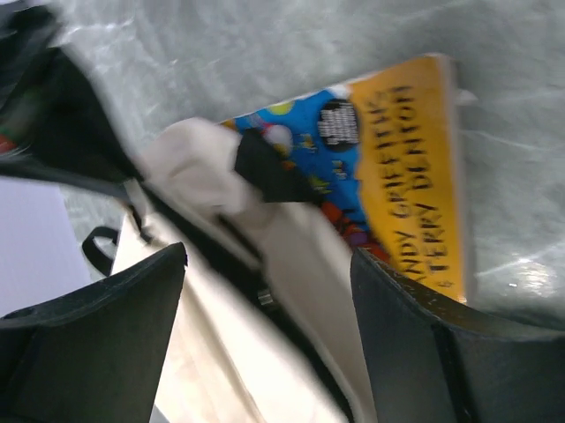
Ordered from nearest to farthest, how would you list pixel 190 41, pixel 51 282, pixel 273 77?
pixel 273 77
pixel 190 41
pixel 51 282

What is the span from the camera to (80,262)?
0.64 meters

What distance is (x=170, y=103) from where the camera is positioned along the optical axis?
347 mm

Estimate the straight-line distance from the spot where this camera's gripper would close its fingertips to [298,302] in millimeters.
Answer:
82

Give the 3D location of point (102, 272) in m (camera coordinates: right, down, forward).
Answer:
(-0.268, 0.089, 0.515)

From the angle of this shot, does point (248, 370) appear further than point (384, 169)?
Yes

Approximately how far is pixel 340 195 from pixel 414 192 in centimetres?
4.6

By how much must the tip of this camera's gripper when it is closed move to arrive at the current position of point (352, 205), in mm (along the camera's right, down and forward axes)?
(49, -22, 61)

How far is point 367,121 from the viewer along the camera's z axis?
19.1 cm

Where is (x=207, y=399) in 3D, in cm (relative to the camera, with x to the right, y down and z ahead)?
(-6.0, 15.3, 28.2)

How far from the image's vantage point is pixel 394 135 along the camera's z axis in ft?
0.60

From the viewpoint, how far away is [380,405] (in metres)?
0.10

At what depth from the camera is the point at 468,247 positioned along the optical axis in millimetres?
193

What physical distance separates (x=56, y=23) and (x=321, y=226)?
6.78 inches

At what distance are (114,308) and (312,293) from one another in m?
0.15

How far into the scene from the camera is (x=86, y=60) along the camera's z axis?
0.45 meters

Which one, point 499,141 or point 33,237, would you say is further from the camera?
point 33,237

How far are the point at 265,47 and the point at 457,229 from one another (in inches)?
7.31

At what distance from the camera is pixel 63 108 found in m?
0.16

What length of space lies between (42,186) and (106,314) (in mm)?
686

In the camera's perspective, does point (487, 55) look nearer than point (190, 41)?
Yes

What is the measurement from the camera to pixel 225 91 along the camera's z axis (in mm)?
292

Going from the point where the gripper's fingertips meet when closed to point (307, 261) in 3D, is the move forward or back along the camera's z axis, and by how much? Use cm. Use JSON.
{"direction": "forward", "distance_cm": 7.1}

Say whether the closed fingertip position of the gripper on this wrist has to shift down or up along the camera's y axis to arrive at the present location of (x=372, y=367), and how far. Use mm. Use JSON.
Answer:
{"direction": "down", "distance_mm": 33}

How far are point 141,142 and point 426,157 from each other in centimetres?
32.7

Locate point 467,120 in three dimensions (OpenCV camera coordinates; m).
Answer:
(0.098, -0.049, 0.181)

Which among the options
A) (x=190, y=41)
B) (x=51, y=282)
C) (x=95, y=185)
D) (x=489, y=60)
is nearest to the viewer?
(x=489, y=60)
